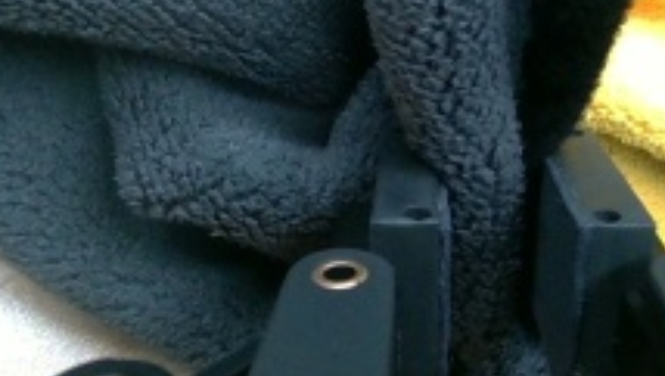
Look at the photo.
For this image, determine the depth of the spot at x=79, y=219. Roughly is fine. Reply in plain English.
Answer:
Approximately 10 cm.
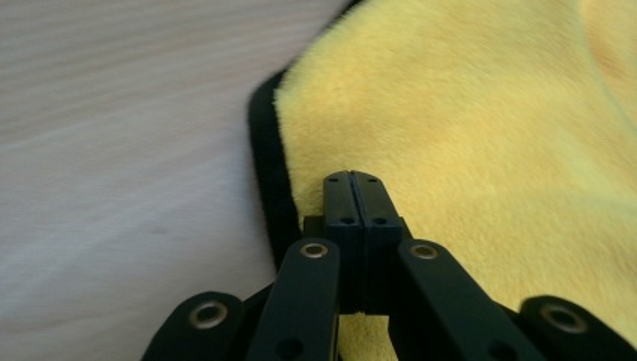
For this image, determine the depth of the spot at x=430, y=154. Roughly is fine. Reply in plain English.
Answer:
Approximately 15 cm.
